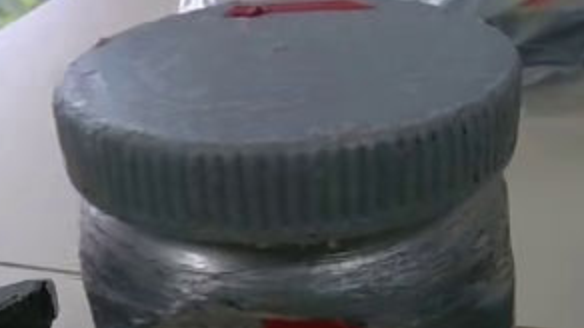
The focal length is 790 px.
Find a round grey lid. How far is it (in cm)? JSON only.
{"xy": [289, 121], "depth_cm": 6.5}
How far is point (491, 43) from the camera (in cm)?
7.7
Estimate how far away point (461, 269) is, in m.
0.07
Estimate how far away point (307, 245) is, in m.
0.07
